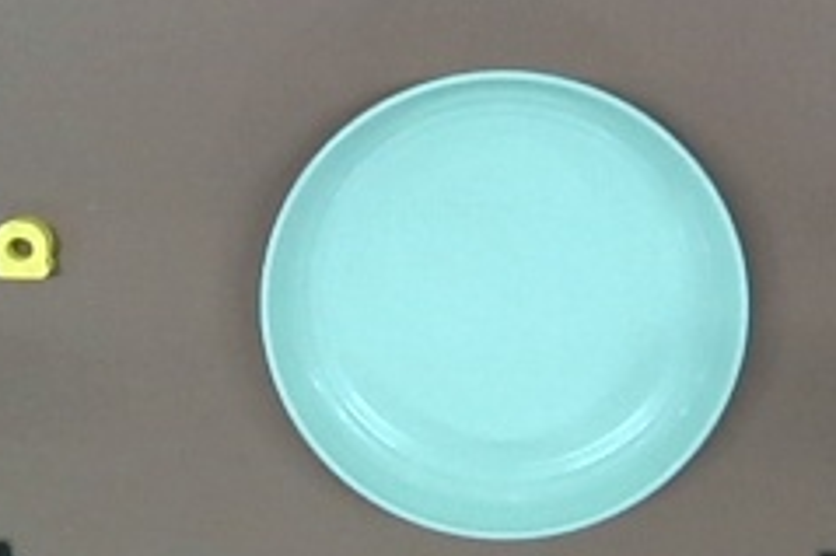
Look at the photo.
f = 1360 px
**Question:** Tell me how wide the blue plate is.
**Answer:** 0.198 m.

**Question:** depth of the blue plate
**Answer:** 0.572 m.

